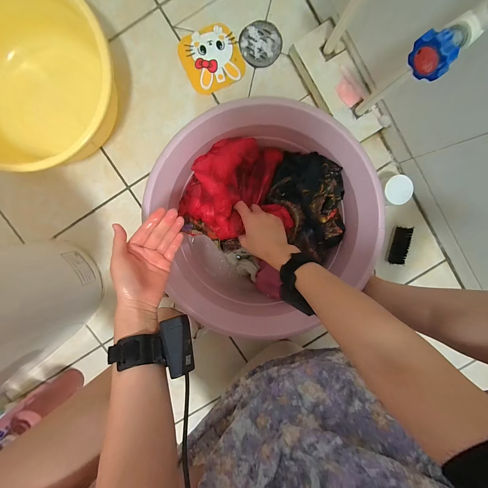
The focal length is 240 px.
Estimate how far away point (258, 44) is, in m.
0.587
